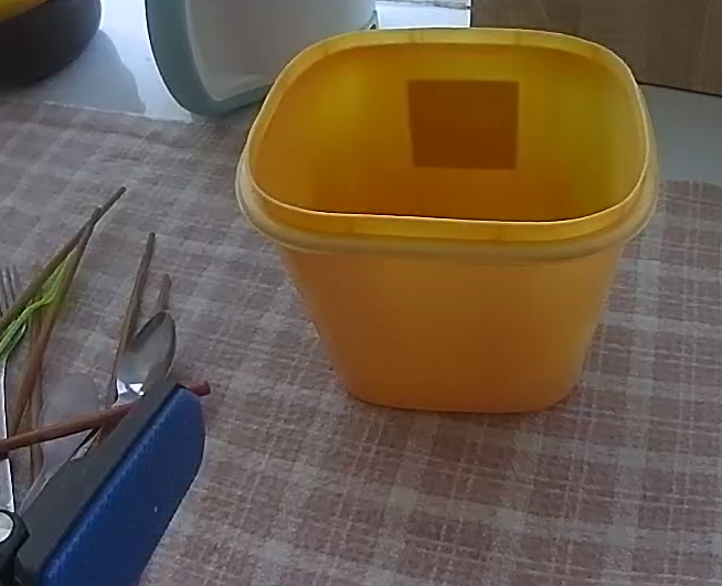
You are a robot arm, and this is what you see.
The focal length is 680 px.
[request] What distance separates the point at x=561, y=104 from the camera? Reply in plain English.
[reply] Close to 10.4 inches.
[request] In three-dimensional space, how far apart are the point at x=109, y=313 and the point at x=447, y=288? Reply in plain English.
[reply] About 10.3 inches.
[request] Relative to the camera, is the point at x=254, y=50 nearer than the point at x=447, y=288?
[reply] Nope.
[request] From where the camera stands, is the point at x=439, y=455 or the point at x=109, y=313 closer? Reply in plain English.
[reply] The point at x=439, y=455 is closer to the camera.
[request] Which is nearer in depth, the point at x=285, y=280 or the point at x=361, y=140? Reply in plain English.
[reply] Going with the point at x=361, y=140.
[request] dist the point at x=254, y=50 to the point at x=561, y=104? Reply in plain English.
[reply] 10.1 inches or so.
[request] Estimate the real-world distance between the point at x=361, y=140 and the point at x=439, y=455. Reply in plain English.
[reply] Close to 6.0 inches.
